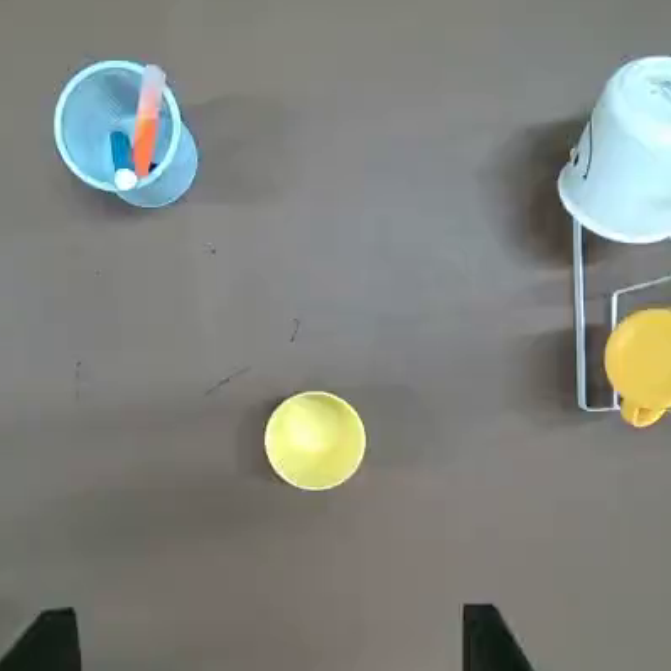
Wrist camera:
Find the gripper-frame vertical offset from the pointing axis to the blue cup seen at (98, 100).
A. down 8.8 inches B. up 8.8 inches
B. up 8.8 inches

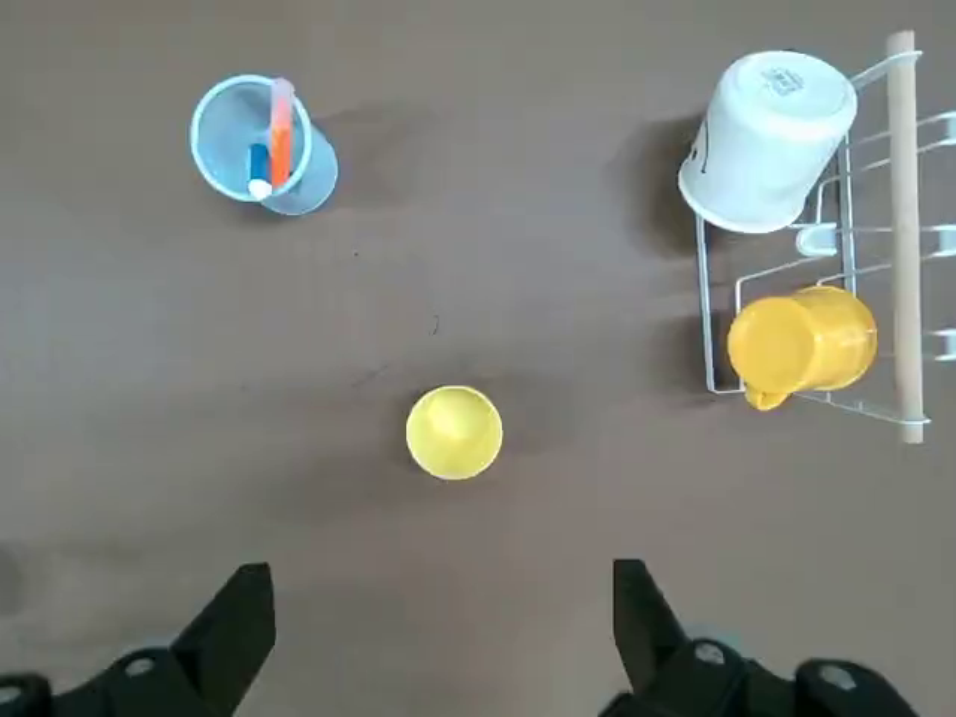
Find the gripper-frame vertical offset from the pointing axis to the blue cup seen at (230, 118).
A. up 8.2 inches B. down 8.2 inches
A. up 8.2 inches

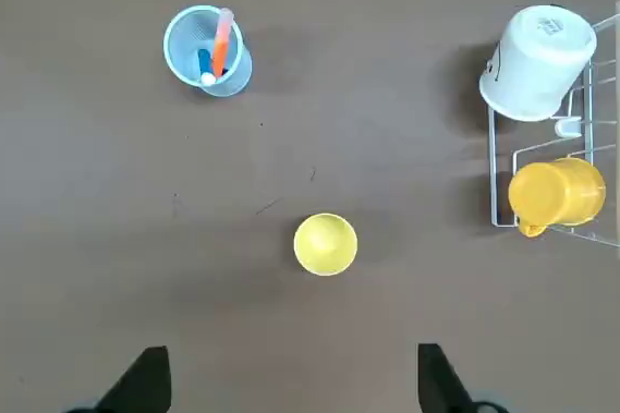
Find the gripper-frame vertical offset from the pointing axis to the yellow IKEA cup seen at (562, 191).
A. down 1.3 inches B. up 1.3 inches
B. up 1.3 inches

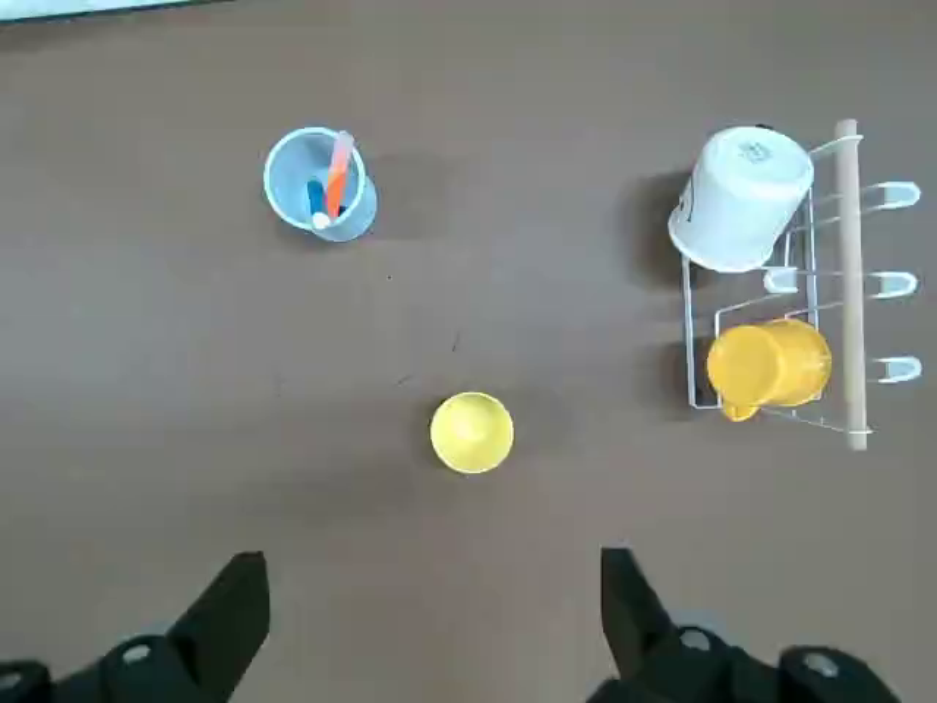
Find the gripper-frame vertical offset from the pointing axis to the yellow IKEA cup seen at (776, 362).
Up 0.6 inches

